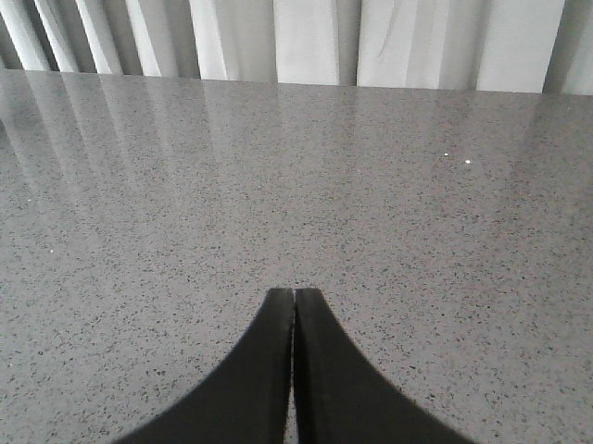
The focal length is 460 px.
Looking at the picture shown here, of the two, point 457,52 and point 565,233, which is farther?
point 457,52

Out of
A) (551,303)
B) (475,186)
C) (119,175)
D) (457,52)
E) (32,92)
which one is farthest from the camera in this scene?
(32,92)

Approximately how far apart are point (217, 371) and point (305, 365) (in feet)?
0.059

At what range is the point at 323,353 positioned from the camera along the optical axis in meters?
0.082

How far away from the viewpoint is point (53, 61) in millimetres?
843

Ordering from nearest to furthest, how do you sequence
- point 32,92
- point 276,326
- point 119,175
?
1. point 276,326
2. point 119,175
3. point 32,92

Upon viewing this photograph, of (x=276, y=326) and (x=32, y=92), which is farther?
(x=32, y=92)

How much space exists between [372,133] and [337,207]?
0.170 m

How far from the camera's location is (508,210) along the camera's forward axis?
0.477m

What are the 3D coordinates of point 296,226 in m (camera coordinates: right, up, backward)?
(0.004, -0.016, -0.470)

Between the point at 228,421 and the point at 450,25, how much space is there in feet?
2.323

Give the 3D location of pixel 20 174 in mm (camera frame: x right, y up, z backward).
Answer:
(-335, 45, -566)

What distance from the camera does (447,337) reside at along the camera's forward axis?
35.7cm

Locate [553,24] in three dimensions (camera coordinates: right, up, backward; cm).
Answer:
(35.7, 25.6, -63.1)

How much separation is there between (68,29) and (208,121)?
1.152ft

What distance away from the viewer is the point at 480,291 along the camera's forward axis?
15.45 inches

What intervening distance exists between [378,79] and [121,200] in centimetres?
43.6

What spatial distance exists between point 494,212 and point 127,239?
37.7cm

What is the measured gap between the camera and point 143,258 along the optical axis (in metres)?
0.441

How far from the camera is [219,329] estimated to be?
1.221 feet

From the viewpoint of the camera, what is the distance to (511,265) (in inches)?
16.33

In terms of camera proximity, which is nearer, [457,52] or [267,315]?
[267,315]

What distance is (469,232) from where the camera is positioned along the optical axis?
452 millimetres
